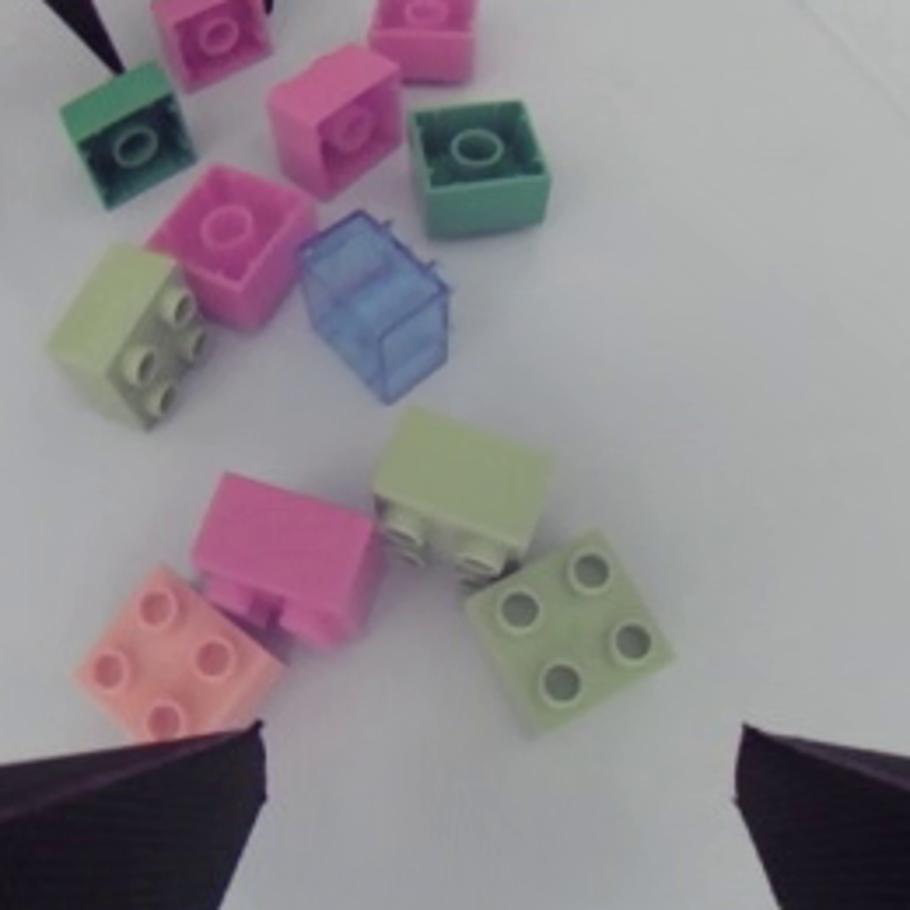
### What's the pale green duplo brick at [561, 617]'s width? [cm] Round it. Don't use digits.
Three centimetres

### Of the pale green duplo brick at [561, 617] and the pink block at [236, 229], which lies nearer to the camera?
The pale green duplo brick

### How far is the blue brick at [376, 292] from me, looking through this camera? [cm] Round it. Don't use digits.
Sixteen centimetres

